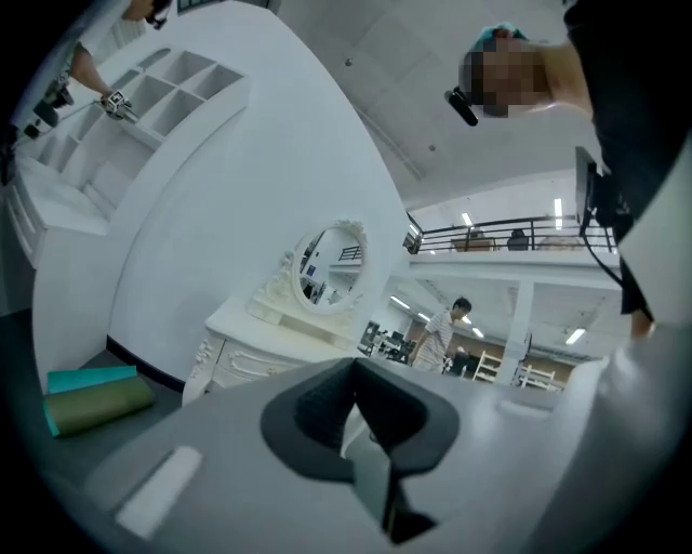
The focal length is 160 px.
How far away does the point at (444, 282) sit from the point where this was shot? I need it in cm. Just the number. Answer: 362
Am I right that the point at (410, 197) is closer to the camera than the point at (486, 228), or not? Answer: Nope.
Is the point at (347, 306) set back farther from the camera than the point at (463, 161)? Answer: Nope.
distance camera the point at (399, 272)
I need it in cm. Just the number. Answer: 368
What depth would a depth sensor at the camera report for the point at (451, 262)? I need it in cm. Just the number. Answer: 273
